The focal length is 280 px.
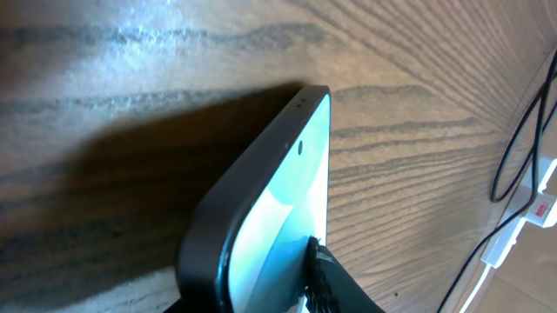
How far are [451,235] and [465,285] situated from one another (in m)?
0.28

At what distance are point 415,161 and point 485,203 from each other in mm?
253

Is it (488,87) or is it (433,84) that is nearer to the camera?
(433,84)

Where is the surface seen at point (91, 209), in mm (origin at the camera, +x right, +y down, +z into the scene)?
(-45, 13, 67)

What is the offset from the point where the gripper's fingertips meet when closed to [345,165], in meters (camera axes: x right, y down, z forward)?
(0.031, -0.030, 0.032)

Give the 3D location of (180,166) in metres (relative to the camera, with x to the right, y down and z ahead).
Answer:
(-0.027, 0.003, 0.078)

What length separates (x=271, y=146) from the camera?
0.07m

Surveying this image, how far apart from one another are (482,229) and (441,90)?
1.126 ft

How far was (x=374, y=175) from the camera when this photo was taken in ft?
0.48

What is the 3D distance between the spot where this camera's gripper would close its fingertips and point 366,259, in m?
0.11

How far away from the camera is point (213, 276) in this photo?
4.5 centimetres

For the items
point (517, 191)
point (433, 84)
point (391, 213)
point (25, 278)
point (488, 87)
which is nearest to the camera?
point (25, 278)

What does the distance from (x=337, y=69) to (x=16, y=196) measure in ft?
0.31

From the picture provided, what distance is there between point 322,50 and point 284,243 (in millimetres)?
63

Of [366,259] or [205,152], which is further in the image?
[366,259]

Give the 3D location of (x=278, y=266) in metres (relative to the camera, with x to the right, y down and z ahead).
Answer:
(0.000, 0.026, 0.067)

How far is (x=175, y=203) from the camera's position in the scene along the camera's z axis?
3.18 inches

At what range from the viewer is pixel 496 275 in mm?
789

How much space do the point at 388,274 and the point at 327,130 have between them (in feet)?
0.57

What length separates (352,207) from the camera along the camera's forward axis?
14.5 cm

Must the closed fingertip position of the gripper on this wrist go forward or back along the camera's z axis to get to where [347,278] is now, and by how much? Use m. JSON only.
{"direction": "back", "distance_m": 0.026}

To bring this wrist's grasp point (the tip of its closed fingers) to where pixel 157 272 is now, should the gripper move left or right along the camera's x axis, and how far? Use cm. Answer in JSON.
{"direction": "left", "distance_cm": 3.6}

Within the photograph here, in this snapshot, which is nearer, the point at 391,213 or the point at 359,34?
the point at 359,34

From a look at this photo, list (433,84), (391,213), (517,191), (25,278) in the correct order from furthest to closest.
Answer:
1. (517,191)
2. (391,213)
3. (433,84)
4. (25,278)

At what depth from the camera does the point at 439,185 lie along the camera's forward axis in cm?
21.6

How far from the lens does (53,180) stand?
0.06 metres

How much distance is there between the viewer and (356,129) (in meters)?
0.12
